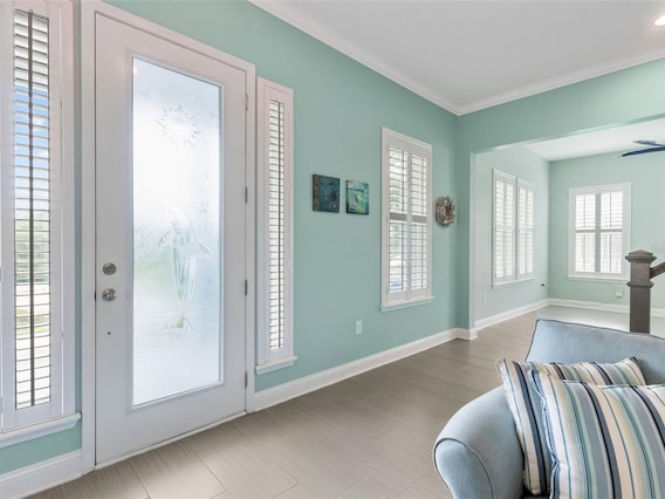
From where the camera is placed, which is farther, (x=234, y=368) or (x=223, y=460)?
(x=234, y=368)

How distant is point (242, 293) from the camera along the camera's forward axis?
7.53 feet

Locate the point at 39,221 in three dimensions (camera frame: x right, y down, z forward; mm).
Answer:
(-1389, -130, 1551)

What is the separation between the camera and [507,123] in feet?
13.2

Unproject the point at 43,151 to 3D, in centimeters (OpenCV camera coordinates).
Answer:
(-138, -47, 156)

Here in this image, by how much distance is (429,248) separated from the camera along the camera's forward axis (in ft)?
13.1

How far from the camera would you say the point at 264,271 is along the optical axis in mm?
2405

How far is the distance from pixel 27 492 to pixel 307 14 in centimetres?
332

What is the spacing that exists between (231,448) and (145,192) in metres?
1.55

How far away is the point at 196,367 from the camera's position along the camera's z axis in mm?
2088

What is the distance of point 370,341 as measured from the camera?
3292 mm

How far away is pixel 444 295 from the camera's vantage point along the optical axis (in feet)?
14.1

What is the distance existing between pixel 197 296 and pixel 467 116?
3.97 metres

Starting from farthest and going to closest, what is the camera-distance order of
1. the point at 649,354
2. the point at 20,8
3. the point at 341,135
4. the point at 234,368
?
1. the point at 341,135
2. the point at 234,368
3. the point at 20,8
4. the point at 649,354

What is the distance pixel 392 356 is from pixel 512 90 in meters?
3.23

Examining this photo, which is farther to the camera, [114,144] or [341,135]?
[341,135]

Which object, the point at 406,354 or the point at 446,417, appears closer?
the point at 446,417

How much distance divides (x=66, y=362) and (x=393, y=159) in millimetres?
3104

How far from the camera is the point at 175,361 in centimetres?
201

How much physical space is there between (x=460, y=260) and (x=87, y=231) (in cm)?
403

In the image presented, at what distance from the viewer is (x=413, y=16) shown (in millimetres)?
2609

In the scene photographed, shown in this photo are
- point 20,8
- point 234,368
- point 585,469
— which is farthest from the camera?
point 234,368

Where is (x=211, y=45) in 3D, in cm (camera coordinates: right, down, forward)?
(-77, -130, 214)
